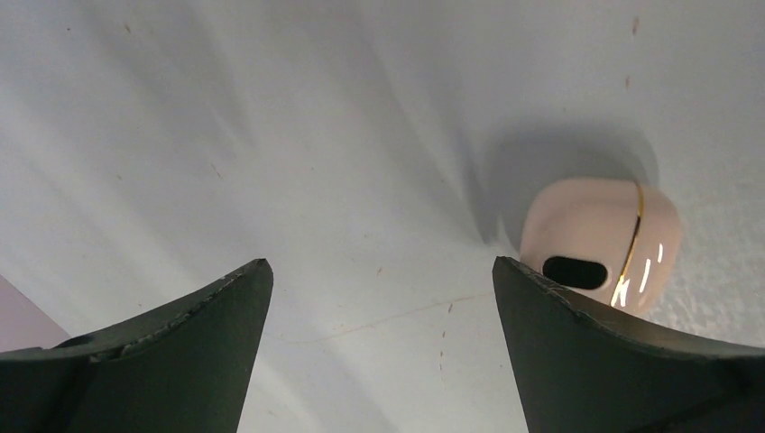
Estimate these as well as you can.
The charging case at (600, 243) sits 7.5 centimetres from the gripper's fingertips.
